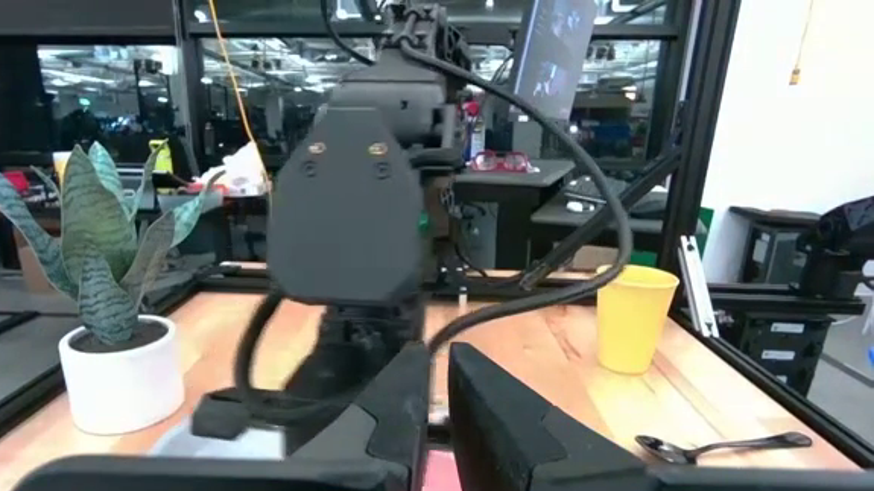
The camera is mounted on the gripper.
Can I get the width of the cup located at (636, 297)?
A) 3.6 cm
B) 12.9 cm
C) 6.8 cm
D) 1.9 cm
C

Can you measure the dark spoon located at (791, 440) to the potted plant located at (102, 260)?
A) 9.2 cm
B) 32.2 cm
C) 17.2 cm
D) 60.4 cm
D

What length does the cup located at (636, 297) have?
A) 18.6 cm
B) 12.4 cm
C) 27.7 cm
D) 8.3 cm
B

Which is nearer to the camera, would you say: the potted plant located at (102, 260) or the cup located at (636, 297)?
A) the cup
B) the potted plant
B

